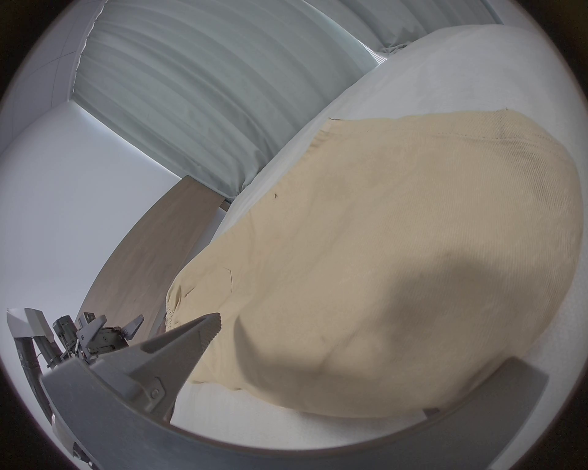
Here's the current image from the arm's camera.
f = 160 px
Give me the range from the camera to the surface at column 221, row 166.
About 1098 mm.

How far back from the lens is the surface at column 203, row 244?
About 994 mm.

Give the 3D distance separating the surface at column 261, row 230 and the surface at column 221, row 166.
About 1146 mm.

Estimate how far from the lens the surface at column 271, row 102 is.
About 783 mm.

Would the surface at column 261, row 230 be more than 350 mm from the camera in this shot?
No.

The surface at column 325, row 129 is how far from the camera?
About 188 mm.

